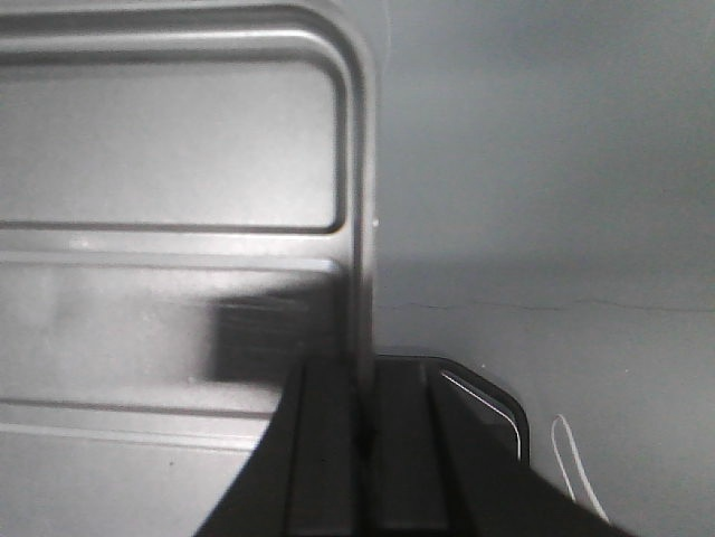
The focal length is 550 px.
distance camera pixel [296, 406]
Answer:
96 millimetres.
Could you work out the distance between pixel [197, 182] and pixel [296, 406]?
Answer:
61 millimetres.
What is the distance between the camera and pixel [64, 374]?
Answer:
142 millimetres.
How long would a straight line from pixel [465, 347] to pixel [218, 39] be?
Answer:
996 millimetres.
